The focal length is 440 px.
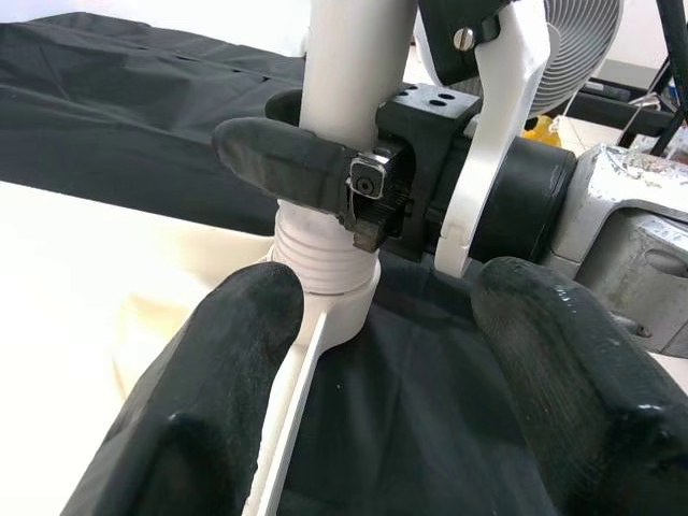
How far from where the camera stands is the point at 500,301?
0.089m

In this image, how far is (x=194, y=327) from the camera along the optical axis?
0.069m

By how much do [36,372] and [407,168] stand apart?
179 millimetres

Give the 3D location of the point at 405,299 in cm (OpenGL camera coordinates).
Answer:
(3.7, -2.5, -26.5)

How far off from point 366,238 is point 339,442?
9.8 cm

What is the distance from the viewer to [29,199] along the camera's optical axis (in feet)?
0.861

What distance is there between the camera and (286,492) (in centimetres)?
17.0

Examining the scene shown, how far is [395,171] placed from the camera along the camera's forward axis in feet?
0.449

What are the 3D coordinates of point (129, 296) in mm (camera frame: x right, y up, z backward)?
(-110, -19, -219)

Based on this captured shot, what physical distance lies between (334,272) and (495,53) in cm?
11.1

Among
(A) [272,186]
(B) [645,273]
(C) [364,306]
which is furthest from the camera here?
(C) [364,306]

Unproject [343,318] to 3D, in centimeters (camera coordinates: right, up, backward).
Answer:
(-0.1, -3.0, -21.6)

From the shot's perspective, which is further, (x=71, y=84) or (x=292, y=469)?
(x=71, y=84)

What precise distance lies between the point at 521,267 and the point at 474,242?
0.058m

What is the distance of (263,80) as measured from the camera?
584mm

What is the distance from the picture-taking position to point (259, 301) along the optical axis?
0.081 m

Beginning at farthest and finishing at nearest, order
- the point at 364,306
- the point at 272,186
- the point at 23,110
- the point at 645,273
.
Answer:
the point at 23,110 → the point at 364,306 → the point at 272,186 → the point at 645,273

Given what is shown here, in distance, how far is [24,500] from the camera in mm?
148

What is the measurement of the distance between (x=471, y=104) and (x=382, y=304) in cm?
14.3

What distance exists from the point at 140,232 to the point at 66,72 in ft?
1.279

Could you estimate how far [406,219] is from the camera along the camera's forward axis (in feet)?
0.496

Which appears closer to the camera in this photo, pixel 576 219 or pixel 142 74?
pixel 576 219

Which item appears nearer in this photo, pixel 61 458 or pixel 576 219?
pixel 576 219
